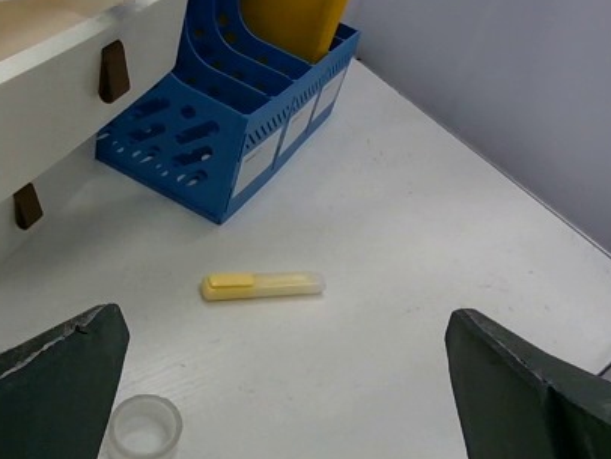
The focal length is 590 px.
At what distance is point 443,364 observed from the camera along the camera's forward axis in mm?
543

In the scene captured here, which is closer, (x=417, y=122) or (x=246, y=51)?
(x=246, y=51)

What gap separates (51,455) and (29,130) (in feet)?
0.84

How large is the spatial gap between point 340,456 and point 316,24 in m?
0.45

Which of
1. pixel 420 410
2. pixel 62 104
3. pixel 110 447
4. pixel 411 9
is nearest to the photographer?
pixel 62 104

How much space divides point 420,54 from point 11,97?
0.82 meters

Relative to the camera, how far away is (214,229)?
0.59 meters

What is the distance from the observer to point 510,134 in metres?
0.91

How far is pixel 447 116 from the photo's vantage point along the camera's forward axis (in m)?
0.99

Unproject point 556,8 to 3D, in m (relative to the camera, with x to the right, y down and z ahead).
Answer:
(0.347, -0.306, 0.825)

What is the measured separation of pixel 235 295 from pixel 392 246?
207 mm

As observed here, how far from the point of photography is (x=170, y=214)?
0.59 m

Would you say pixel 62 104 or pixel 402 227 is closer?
pixel 62 104

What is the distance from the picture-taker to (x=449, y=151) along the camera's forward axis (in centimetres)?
86.4

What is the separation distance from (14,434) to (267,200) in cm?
55.9

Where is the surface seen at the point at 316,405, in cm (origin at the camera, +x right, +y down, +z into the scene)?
(0.9, 14.2, 47.2)

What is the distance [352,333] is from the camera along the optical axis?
541 millimetres

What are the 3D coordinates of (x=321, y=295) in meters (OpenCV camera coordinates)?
(0.015, 0.064, 0.565)

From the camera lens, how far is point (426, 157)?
0.83 meters

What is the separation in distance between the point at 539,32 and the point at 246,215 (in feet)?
1.74

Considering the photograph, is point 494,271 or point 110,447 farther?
point 494,271

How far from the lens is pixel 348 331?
0.54m

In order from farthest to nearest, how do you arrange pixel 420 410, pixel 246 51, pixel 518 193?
pixel 518 193
pixel 246 51
pixel 420 410
